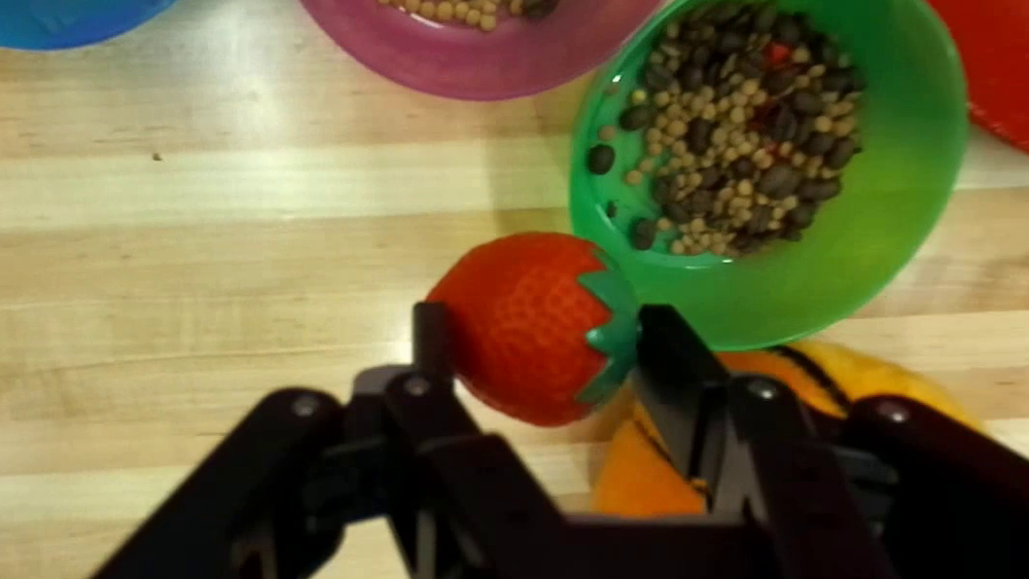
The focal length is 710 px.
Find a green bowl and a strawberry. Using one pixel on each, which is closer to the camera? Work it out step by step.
Green bowl: pixel (904, 205), depth ≈ 22.8 cm
Strawberry: pixel (524, 331), depth ≈ 14.9 cm
Comparison: 14.9 < 22.8
Answer: strawberry
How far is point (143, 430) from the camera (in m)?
0.289
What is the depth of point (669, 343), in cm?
14.7
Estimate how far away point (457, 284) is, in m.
0.164
